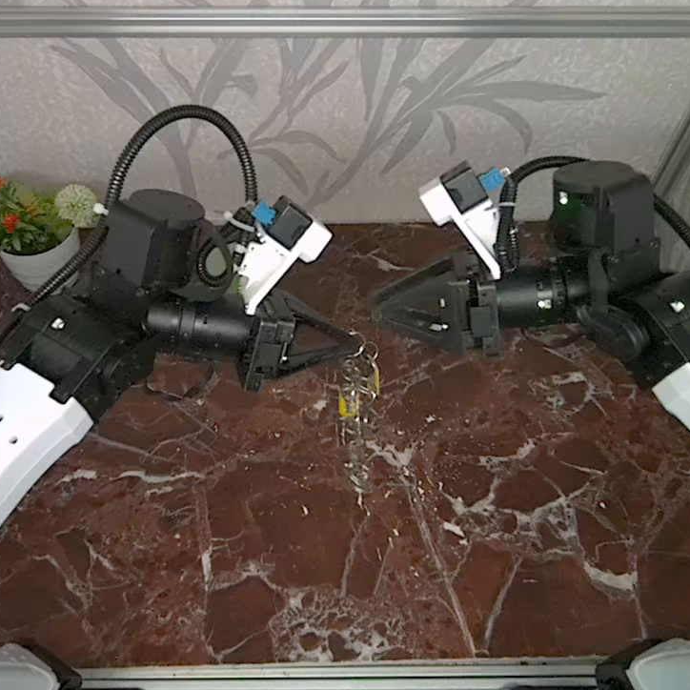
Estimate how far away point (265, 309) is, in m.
0.542
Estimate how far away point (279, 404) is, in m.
1.008
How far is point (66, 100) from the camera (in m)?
1.082
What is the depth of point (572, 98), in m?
1.083
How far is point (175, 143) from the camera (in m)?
1.144
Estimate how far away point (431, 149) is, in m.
1.161
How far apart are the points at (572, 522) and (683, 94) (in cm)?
67.0
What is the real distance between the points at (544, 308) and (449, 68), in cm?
59.3
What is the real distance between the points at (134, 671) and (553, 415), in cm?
64.2
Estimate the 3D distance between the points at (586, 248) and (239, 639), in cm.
58.6
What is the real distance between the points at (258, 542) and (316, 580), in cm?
8.5
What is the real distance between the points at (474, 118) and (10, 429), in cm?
90.0
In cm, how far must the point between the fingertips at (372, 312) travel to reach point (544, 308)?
13.9
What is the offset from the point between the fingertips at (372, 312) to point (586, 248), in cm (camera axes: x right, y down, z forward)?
15.3, -5.1, -7.2
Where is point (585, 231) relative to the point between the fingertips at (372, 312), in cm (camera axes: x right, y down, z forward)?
15.1, -6.4, -7.7
